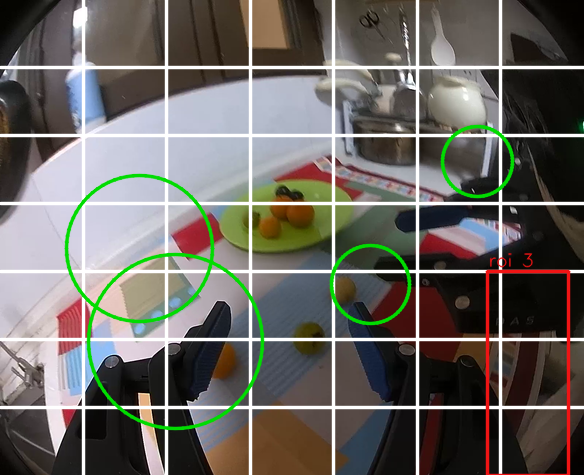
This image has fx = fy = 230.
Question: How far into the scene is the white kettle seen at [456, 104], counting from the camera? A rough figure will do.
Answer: 12 inches

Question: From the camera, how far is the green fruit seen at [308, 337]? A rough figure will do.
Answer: 7 inches

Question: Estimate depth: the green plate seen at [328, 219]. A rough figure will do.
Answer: 13 inches

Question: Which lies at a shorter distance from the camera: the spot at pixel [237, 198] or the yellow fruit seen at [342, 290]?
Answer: the yellow fruit seen at [342, 290]

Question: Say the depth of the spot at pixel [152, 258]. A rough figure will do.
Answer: 13 inches

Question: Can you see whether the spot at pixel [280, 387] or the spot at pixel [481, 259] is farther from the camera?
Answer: the spot at pixel [280, 387]

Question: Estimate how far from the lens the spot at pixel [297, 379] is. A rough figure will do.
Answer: 7 inches

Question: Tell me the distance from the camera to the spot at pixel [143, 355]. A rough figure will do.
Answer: 8 inches

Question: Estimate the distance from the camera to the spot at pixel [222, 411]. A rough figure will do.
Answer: 6 inches

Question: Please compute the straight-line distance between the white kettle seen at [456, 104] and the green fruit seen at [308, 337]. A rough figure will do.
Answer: 20 inches

